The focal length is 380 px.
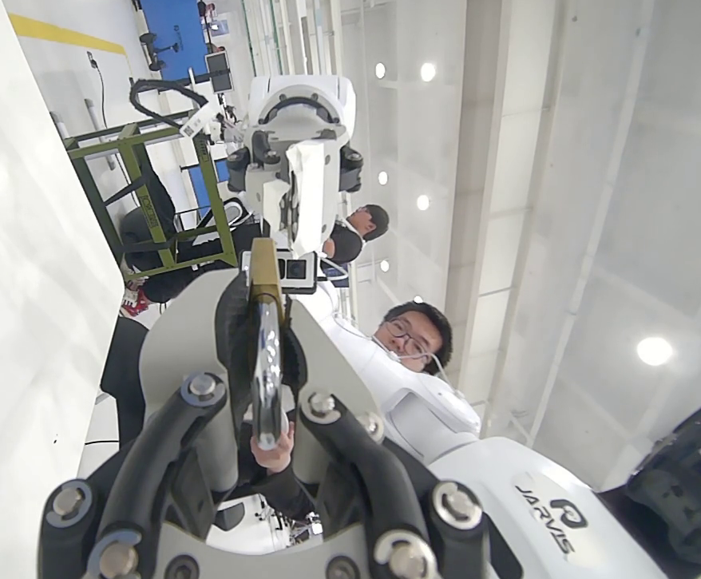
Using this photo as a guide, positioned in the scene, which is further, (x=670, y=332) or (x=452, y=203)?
(x=452, y=203)

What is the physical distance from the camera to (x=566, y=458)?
4.35 m

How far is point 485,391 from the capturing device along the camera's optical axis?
5.37 meters

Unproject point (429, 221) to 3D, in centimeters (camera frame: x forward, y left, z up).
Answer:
(538.0, -103.0, 89.4)

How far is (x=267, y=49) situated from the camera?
5.58 metres

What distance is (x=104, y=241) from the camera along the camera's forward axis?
1.898ft

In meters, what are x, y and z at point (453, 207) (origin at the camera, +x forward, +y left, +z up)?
(4.950, -1.225, 0.987)

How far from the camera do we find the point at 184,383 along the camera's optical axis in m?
0.08

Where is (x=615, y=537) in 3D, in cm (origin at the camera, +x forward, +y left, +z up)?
(37.8, -24.9, -23.2)

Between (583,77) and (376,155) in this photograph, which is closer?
(583,77)

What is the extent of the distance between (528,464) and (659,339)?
3565 mm

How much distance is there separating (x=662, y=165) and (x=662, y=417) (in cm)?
193.3

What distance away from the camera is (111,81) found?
9.653ft

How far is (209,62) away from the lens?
380.3cm

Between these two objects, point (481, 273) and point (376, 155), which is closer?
point (481, 273)

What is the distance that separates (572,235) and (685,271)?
3.180 feet

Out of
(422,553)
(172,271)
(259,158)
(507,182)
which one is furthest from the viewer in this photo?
(507,182)

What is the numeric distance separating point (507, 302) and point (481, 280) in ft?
1.51

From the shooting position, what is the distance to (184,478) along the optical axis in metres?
0.07

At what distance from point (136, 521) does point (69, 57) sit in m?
3.19

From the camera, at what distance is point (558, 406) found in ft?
14.21

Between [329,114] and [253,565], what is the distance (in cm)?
30.7

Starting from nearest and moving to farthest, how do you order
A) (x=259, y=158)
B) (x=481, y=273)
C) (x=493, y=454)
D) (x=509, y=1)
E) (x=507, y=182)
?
(x=259, y=158) → (x=493, y=454) → (x=509, y=1) → (x=507, y=182) → (x=481, y=273)
